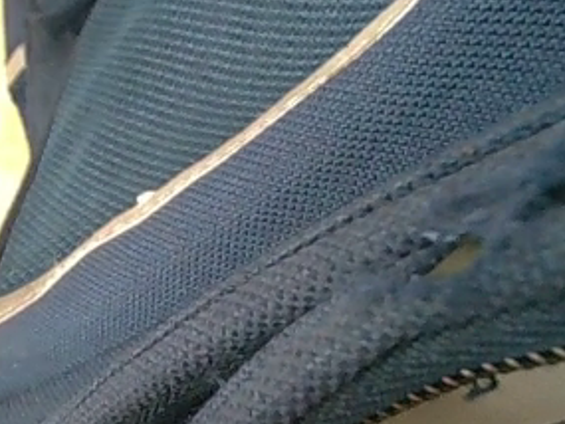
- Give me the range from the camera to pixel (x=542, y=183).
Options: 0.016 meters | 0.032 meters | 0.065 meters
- 0.065 meters
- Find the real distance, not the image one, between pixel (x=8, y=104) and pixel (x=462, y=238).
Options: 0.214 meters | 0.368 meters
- 0.368 meters
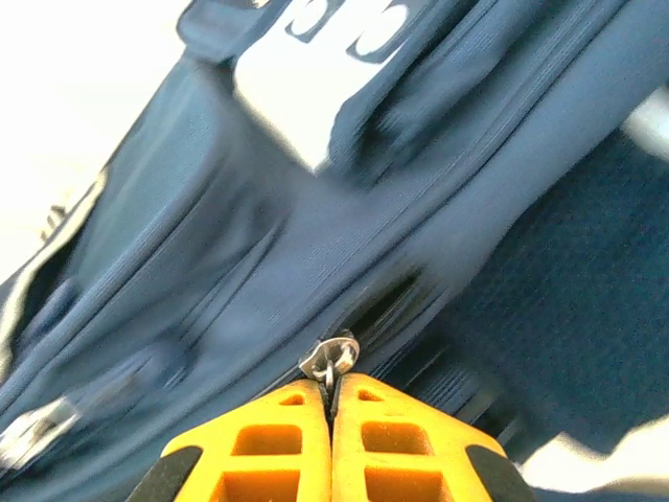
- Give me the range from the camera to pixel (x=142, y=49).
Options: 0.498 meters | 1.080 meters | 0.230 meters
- 0.498 meters
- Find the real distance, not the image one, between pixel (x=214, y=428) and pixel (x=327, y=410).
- 0.021 meters.
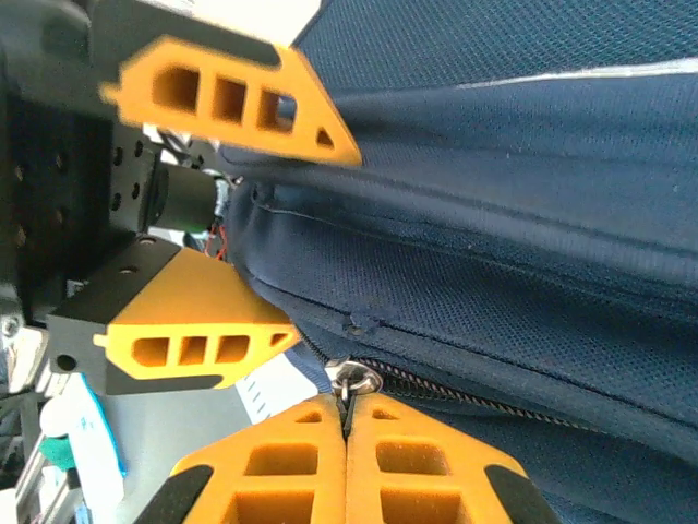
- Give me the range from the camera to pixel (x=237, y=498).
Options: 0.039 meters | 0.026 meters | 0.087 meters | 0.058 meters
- 0.058 meters
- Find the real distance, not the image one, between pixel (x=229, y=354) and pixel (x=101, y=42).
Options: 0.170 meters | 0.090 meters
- 0.090 meters
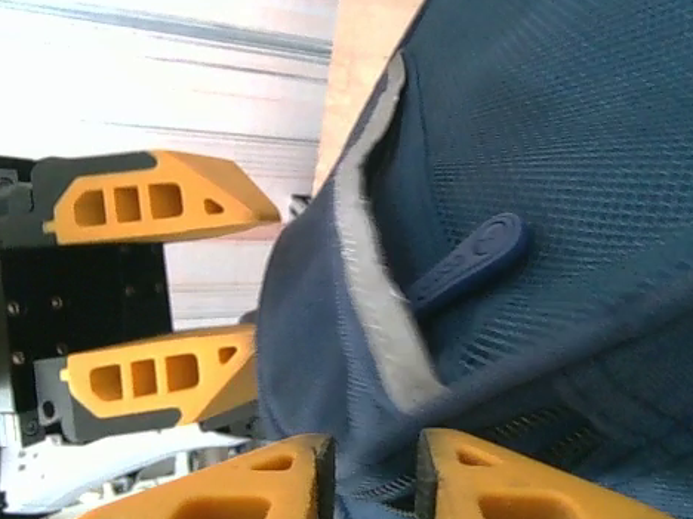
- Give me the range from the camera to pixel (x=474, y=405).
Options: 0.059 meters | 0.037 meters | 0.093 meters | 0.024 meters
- 0.093 meters
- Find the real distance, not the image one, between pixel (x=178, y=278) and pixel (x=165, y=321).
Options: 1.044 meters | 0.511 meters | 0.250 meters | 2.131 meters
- 0.511 meters
